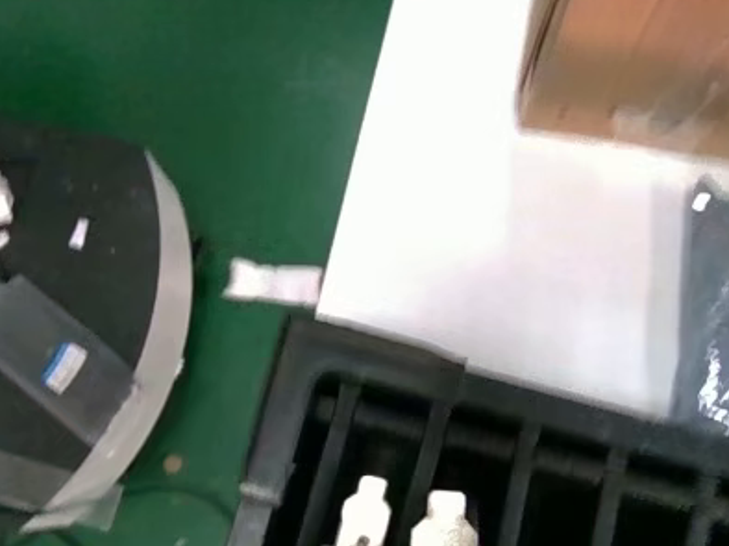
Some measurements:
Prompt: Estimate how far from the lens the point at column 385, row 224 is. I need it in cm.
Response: Approximately 46.5 centimeters.

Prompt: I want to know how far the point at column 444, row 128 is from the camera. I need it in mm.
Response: Approximately 482 millimeters.

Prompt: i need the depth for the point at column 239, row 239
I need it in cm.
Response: Approximately 120.2 centimeters.

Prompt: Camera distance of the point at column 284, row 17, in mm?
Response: Approximately 1309 millimeters.

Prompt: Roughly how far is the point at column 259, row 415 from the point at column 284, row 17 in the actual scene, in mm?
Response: Approximately 1145 millimeters.

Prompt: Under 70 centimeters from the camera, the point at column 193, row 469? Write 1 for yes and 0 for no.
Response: 0

